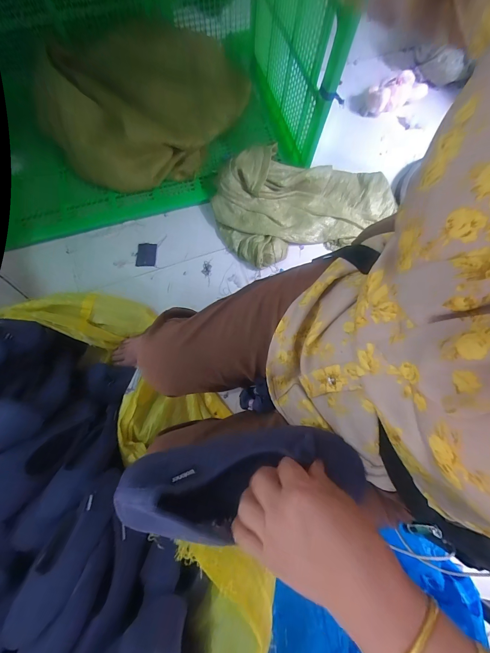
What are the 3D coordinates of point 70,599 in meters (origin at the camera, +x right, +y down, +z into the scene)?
(-0.281, 0.440, 0.456)

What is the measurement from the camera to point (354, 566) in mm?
197

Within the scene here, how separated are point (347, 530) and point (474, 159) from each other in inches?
10.50

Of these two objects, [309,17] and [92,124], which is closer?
[309,17]

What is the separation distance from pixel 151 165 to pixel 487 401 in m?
0.99

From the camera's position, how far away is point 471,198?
0.575 ft

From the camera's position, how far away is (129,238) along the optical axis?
912mm

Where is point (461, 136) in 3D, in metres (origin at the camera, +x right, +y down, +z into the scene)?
(0.144, -0.126, 0.187)

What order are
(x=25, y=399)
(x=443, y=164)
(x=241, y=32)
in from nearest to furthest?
(x=443, y=164) < (x=25, y=399) < (x=241, y=32)

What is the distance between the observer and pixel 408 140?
108.0 cm

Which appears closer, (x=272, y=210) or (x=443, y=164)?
(x=443, y=164)

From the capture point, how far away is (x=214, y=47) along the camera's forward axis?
0.86m

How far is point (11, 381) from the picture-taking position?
59.0 cm

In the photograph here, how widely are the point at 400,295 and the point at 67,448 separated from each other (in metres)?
0.67

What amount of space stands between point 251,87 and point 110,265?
0.78 metres

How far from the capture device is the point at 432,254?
0.645 feet

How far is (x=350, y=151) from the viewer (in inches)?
40.32

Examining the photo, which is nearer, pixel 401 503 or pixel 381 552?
pixel 381 552

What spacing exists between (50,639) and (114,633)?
0.327ft

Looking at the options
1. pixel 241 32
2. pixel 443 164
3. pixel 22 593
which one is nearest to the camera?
pixel 443 164

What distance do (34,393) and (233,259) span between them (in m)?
0.63

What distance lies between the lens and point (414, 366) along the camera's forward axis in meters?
0.19

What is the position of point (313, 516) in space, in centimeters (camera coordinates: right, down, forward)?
(5.2, 14.5, 21.6)
